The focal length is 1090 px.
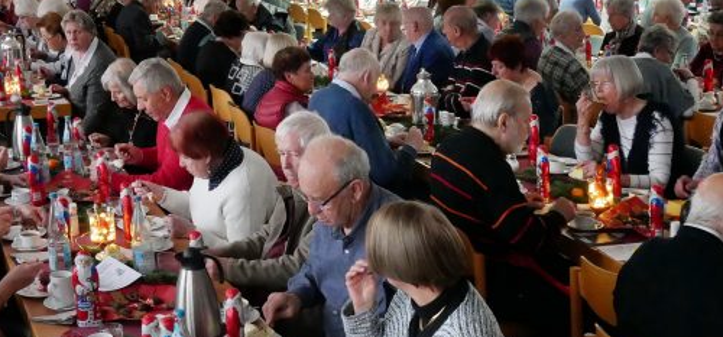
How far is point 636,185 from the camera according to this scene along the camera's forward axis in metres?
5.42

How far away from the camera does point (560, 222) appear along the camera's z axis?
4746mm

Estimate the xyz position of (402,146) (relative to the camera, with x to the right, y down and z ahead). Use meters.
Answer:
(0.23, -0.12, 6.26)

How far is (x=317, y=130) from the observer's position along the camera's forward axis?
14.7 feet

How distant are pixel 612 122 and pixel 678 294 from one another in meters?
2.41

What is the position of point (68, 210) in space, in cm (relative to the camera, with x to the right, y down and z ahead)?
(-131, 19, 483)

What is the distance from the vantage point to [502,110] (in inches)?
173

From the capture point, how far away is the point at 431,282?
281cm

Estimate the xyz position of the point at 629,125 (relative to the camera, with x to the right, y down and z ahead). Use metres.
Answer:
(1.32, -0.21, 5.47)

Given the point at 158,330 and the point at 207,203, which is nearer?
the point at 158,330

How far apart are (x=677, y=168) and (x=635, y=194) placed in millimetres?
382

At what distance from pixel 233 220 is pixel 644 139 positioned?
211cm

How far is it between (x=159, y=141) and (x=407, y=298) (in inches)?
119

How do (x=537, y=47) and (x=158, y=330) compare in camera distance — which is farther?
(x=537, y=47)

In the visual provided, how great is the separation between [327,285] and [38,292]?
3.59 ft

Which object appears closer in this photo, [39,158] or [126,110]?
[39,158]

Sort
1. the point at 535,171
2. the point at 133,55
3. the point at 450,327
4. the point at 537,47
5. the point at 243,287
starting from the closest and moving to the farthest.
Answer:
the point at 450,327, the point at 243,287, the point at 535,171, the point at 537,47, the point at 133,55

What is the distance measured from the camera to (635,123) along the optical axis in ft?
17.9

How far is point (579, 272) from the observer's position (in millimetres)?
3940

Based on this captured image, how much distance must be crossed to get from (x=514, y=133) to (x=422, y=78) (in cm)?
327

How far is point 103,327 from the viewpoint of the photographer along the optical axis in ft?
12.2

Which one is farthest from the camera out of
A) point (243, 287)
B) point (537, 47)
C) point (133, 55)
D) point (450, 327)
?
point (133, 55)

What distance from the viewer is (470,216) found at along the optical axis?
453cm
